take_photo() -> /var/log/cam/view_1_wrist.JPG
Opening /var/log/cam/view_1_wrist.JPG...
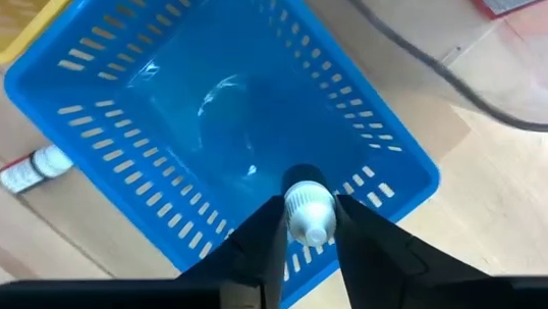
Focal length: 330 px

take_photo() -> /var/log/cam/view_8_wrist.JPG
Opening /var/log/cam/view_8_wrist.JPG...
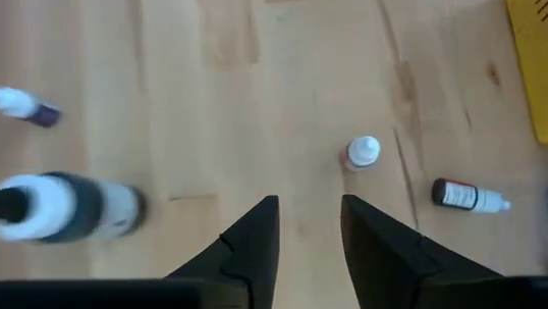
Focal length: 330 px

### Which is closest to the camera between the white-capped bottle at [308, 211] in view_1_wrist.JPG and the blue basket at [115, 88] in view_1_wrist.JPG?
white-capped bottle

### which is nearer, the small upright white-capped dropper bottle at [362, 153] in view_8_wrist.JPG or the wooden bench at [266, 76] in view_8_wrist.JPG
small upright white-capped dropper bottle

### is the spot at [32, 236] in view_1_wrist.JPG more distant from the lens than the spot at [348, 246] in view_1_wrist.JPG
Yes

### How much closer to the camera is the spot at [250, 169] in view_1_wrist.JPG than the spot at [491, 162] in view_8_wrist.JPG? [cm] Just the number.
3.4

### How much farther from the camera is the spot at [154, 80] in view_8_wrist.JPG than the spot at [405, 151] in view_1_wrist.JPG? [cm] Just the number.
10.8

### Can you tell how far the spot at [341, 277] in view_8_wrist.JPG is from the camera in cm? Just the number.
21.8

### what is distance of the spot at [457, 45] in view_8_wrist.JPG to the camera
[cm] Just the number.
24.5

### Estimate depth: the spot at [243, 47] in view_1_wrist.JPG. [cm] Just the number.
18.1

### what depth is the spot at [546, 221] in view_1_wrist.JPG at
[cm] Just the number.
19.2

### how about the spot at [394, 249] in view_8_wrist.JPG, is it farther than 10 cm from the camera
No

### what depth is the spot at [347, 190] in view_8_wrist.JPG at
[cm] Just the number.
22.8

